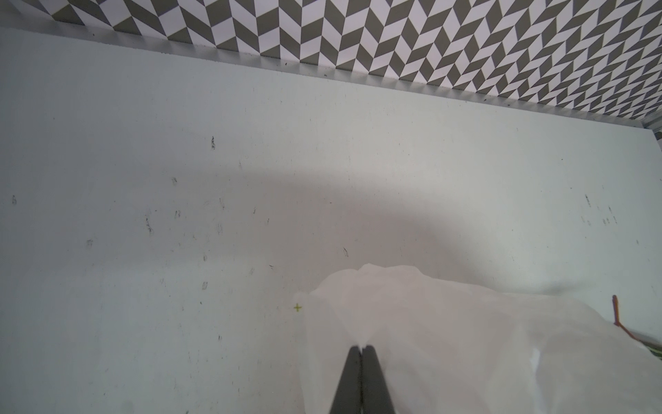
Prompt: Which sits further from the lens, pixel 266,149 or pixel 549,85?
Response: pixel 549,85

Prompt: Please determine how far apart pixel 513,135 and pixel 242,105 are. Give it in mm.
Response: 403

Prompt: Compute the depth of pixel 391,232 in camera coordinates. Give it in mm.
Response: 269

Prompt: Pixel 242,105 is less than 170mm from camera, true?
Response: nope

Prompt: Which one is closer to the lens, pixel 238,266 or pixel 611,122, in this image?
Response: pixel 238,266

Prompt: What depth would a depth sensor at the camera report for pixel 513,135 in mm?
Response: 379

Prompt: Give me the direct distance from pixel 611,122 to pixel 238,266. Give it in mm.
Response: 751

